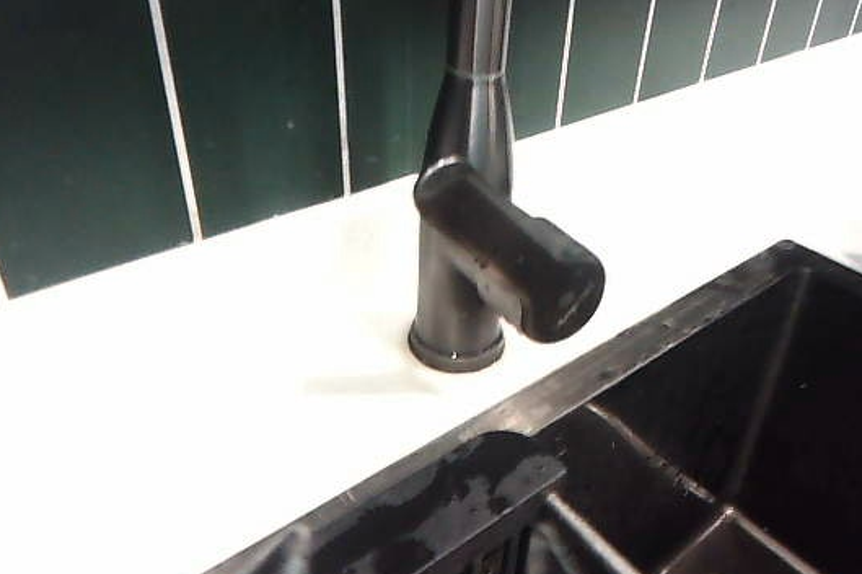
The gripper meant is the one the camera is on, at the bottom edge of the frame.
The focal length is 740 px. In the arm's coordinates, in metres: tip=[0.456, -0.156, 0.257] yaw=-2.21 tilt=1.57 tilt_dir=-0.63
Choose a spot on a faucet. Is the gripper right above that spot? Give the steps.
Faucet: pixel (494, 263)
Where the gripper would land: below the image
Offset right in the image ≈ 0.007 m
Offset up in the image ≈ 0.156 m
Image right, in the arm's axes = (cos(yaw), sin(yaw)) = (cos(-2.21), sin(-2.21)) = (-0.597, -0.803)
Image up, in the arm's axes = (-sin(yaw), cos(yaw)) = (0.803, -0.597)
Move = offset right × image right + offset up × image up = 0.007 × (-0.597, -0.803) + 0.156 × (0.803, -0.597) = (0.121, -0.099) m
Goal = tip + move = (0.456, -0.156) + (0.121, -0.099) = (0.577, -0.255) m
Distance to move = √(0.121² + (-0.099)²) = 0.156 m
Lined up (within 0.02 m)? 0.156 ≥ 0.02, so no
